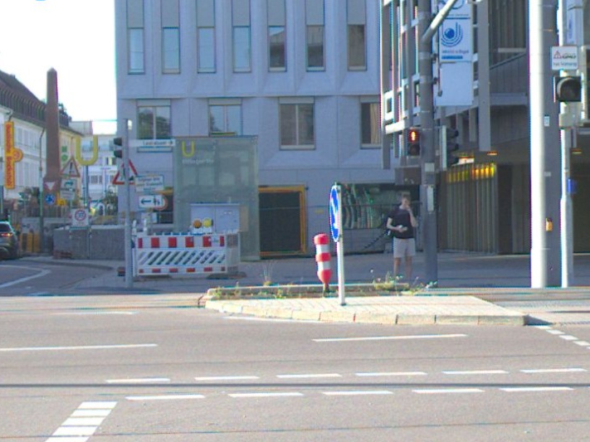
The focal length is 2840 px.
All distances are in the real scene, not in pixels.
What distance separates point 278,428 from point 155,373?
189 inches

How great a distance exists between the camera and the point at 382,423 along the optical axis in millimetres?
18375

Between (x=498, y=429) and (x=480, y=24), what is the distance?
49.1m

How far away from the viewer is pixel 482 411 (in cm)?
1929

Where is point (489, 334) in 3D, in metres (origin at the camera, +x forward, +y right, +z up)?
(27.25, 1.86, -1.09)

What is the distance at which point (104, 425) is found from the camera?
18509mm

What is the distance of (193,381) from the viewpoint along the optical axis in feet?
73.2

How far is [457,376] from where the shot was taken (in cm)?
2255

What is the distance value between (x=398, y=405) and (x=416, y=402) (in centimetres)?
44

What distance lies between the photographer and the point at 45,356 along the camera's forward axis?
2514 cm

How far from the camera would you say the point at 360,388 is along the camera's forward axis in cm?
2125

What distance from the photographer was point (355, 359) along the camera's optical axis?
24.7 metres

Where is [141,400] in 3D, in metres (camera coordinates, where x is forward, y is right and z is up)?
(20.39, -1.10, -1.28)

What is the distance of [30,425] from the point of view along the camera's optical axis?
18420 millimetres

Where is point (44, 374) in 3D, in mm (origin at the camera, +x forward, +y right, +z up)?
(23226, -2035, -1242)
